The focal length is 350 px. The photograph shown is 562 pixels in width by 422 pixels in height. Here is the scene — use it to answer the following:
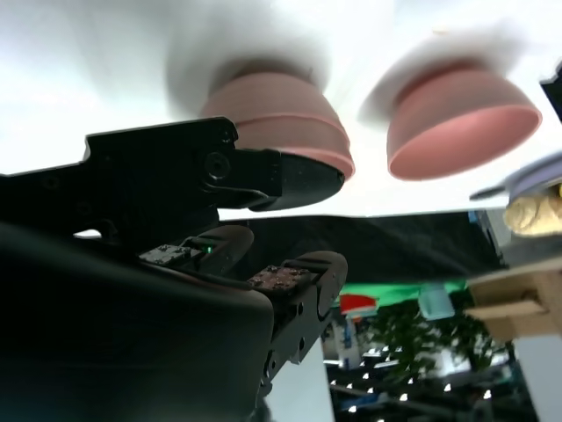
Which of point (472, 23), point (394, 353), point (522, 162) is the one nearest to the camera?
point (472, 23)

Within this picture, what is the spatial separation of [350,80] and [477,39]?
0.10 meters

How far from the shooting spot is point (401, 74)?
281 mm

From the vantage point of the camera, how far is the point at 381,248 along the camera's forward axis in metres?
0.85

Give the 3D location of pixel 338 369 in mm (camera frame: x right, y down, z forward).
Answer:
(746, 2110, 4665)

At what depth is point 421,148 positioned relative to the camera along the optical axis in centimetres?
33.3

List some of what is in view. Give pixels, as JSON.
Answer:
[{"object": "single bowl", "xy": [464, 123]}]

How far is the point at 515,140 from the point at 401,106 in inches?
3.96

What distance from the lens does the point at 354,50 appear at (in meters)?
0.25

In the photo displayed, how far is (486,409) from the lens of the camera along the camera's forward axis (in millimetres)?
4086

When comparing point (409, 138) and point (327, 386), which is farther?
point (327, 386)

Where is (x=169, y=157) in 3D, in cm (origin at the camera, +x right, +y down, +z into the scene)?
(-2.8, -1.4, 8.5)

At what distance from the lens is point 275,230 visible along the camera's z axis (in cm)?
85.7

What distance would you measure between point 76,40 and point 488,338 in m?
3.67

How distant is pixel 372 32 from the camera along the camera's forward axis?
0.768ft

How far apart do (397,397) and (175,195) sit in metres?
5.22

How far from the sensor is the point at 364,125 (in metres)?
0.35
